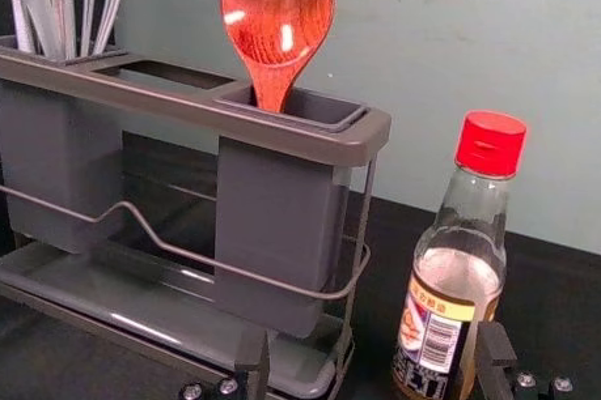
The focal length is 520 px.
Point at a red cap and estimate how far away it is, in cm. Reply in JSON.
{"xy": [492, 136], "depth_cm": 22.8}
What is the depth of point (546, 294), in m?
0.41
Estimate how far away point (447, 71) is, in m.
0.77
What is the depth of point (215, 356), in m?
0.29
